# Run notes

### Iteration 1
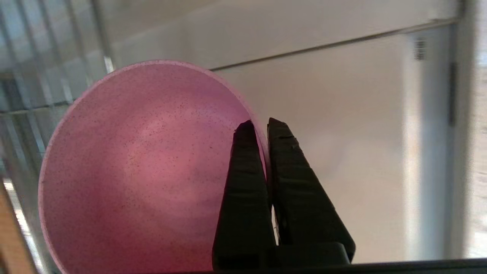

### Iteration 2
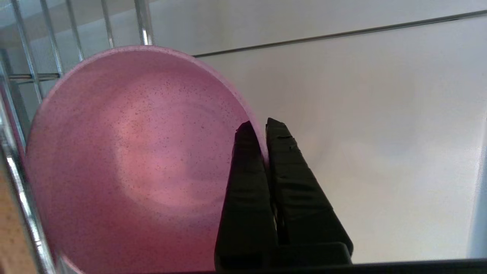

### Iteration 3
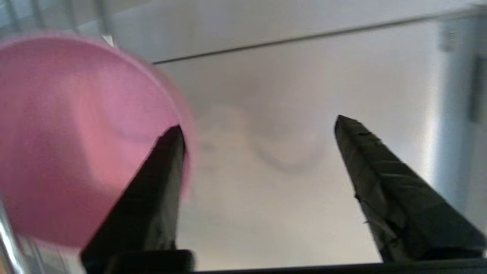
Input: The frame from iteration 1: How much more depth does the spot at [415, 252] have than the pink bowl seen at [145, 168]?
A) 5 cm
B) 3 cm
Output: B)
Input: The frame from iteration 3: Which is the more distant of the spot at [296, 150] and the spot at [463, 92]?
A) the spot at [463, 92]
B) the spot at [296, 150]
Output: B)
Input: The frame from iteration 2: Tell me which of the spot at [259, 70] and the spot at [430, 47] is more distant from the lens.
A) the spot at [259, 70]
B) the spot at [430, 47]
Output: A)
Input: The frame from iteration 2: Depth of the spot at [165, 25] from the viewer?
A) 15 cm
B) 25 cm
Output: B)
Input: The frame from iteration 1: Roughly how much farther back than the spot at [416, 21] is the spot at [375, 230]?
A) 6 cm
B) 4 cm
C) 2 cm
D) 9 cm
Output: A)
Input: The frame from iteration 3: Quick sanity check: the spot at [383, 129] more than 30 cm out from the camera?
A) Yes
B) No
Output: B)
